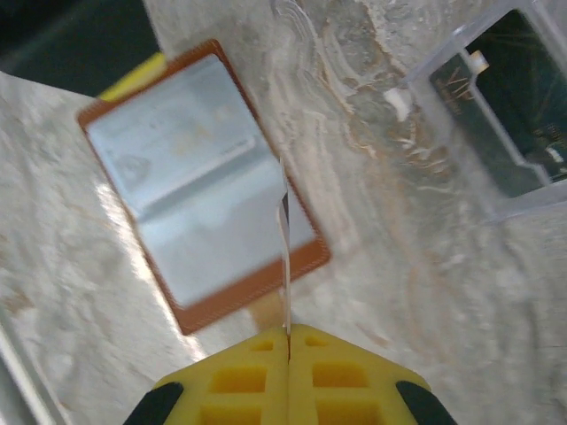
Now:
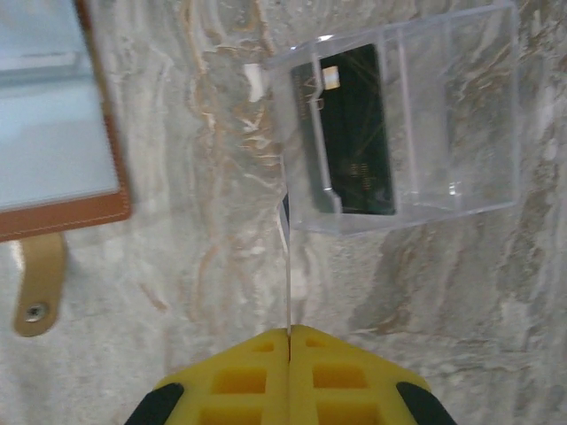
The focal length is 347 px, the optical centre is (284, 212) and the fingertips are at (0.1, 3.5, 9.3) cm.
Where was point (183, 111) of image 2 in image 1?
[345, 151]
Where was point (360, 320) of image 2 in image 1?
out of view
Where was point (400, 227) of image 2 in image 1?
out of view
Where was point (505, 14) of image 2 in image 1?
out of view
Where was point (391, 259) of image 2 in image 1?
out of view
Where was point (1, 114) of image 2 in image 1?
[216, 203]
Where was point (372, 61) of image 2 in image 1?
[520, 24]
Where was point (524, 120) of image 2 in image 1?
out of view
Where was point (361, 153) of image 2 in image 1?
[542, 116]
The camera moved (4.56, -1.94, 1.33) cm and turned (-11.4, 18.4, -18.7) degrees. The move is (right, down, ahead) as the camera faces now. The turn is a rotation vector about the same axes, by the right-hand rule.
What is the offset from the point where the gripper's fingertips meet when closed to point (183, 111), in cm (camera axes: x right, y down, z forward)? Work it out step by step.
Same point in image 1: (345, 151)
Lens distortion: small
Corrected for the turn = (345, 151) rotated by (11.4, -18.4, 18.7) degrees = (263, 84)
Shift in x = 263 - 183 = 80 px
Pixels from centre = 263 - 284 = -21 px
Depth = (focal length * move right - pixels from centre * move ahead) / shift = (347 * 4.56 - (-21) * 1.33) / 80 = (1582.32 - (-27.93)) / 80 = 1610.25 / 80 = 20.1 cm
Right of the camera = (x - centre x) * depth / focal length = (183 - 284) * 20.1 / 347 = -5.9 cm
Down from the camera = (y - centre y) * depth / focal length = (111 - 212) * 20.1 / 347 = -5.9 cm
Offset = (right, down, depth) - fingertips = (-5.9, -5.9, 20.1) - (0.1, 3.5, 9.3) = (-6.0, -9.4, 10.8) cm
Between the fingers? no
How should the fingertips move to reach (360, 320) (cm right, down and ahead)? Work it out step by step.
Same point in image 1: out of view, so can't triangulate
Depth ~ 25.7 cm
Right of the camera = (x - centre x) * depth / focal length = (360 - 284) * 25.7 / 347 = 5.6 cm
Down from the camera = (y - centre y) * depth / focal length = (320 - 212) * 25.7 / 347 = 8.0 cm
Offset = (right, down, depth) - fingertips = (5.6, 8.0, 25.7) - (0.1, 3.5, 9.3) = (5.5, 4.5, 16.4) cm
Between the fingers? no
